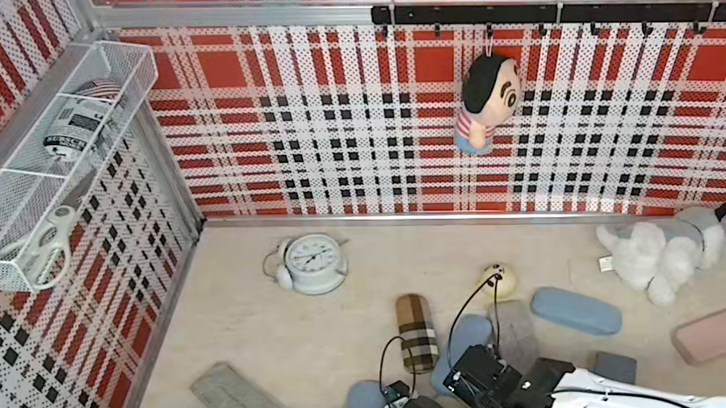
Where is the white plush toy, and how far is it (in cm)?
(656, 263), 106.7 cm
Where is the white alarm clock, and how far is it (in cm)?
(314, 264), 110.7 cm
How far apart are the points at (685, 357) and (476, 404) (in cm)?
49.5
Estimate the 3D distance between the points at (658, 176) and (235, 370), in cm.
90.2
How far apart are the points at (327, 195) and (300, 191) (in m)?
0.055
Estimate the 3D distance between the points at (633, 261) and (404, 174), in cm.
48.8
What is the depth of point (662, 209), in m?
1.274
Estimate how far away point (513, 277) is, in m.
1.133
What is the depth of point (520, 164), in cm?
120.5
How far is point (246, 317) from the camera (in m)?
1.088
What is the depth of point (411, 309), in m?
1.040
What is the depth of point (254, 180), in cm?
120.8
